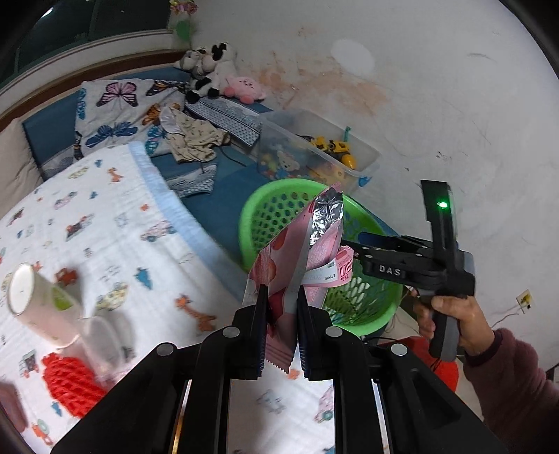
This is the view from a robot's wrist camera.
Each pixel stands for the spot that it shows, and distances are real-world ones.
[request] What distance separates point (282, 352) from point (304, 253)?
[reply] 5.4cm
[request] Ranking point (215, 265) and point (282, 352) by distance from the camera, which comes out farther?
[reply] point (215, 265)
[request] If I'm looking through this camera, how far away is point (304, 253)?
[reply] 11.7cm
[request] How much farther than point (269, 298) is point (226, 280) from the camera?
[reply] 12.3cm
[request] Depth to point (332, 135), please.
[reply] 84.9cm
[request] Based on this photo, what's the distance between point (226, 280) and point (247, 205)?
[reply] 10.6cm
[request] In this picture, how far from the camera is point (247, 205)?
[reply] 28.6cm
